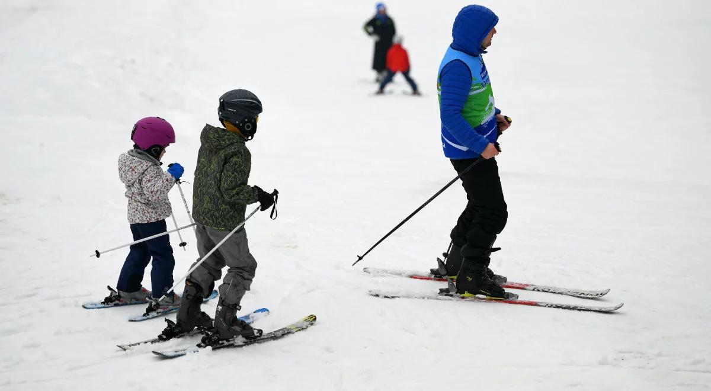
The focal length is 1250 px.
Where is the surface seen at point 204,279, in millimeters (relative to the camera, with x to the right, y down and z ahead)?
(-1011, 560, 8352)

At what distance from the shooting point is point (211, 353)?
7891 mm

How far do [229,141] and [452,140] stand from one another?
244cm

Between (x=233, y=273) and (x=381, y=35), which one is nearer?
(x=233, y=273)

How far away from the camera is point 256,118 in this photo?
26.4 ft

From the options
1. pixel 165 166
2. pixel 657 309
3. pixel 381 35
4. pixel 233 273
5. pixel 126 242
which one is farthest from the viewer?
pixel 381 35

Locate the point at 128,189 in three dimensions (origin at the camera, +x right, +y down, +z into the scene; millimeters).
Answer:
(-1641, -45, 9055)

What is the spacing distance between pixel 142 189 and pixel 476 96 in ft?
8.41

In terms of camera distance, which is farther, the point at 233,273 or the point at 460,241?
the point at 460,241

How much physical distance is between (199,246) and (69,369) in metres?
1.29

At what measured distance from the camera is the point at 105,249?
39.3 ft

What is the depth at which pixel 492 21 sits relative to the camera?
9.21 metres

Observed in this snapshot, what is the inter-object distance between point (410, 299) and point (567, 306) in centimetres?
123

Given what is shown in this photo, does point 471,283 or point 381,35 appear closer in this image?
point 471,283

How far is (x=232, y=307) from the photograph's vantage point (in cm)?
816

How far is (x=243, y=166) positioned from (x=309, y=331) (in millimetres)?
1555

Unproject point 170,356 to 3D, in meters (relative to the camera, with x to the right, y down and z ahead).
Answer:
(-1.14, 1.00, 7.71)

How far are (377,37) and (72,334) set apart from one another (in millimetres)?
25246

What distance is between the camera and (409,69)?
31203mm

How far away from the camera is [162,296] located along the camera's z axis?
30.9 ft

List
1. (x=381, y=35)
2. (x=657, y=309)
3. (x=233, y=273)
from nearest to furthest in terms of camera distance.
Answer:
1. (x=233, y=273)
2. (x=657, y=309)
3. (x=381, y=35)

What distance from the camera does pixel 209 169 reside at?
7887 mm

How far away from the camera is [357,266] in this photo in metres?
11.6
